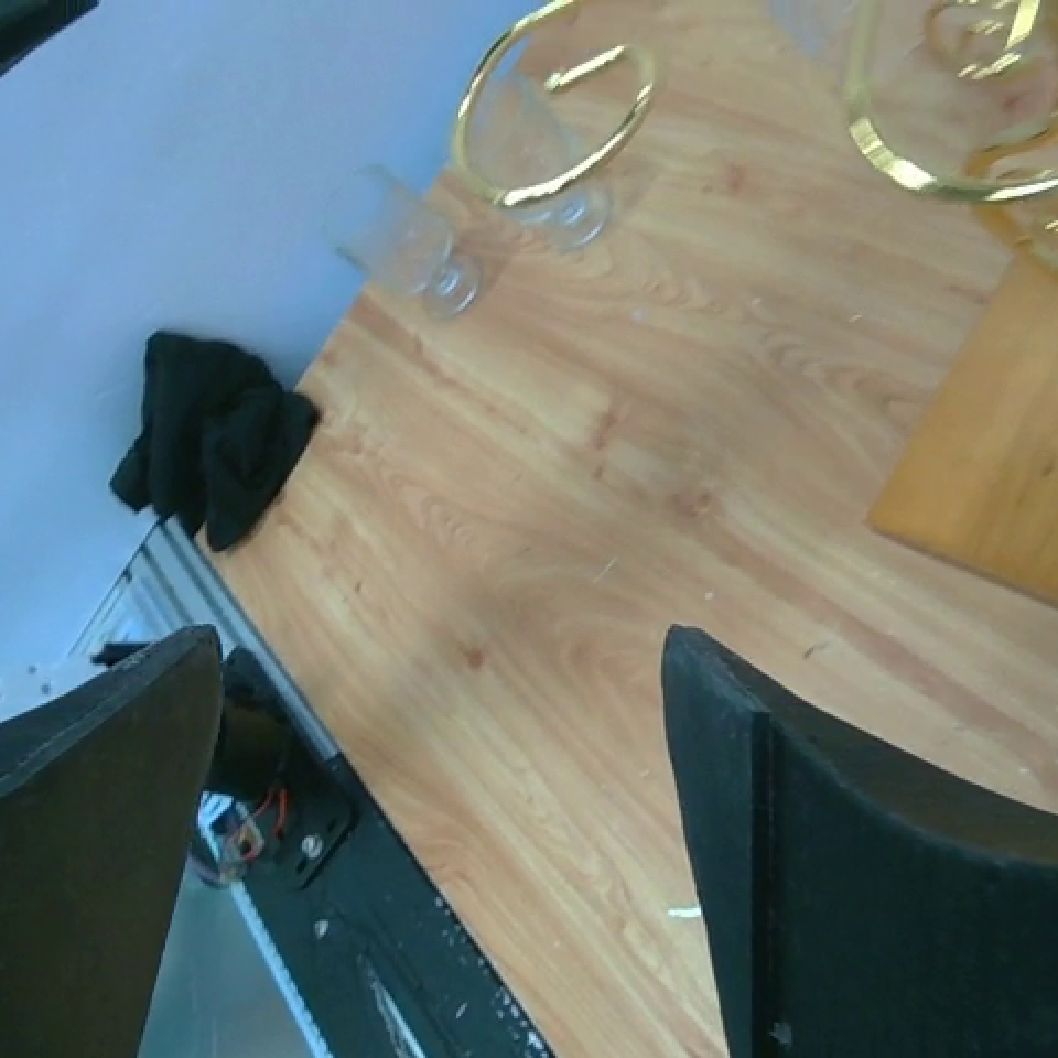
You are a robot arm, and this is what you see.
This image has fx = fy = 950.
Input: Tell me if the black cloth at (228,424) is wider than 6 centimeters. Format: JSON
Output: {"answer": true}
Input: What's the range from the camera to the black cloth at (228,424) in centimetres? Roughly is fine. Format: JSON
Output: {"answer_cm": 79}
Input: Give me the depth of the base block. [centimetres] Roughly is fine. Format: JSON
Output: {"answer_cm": 41}
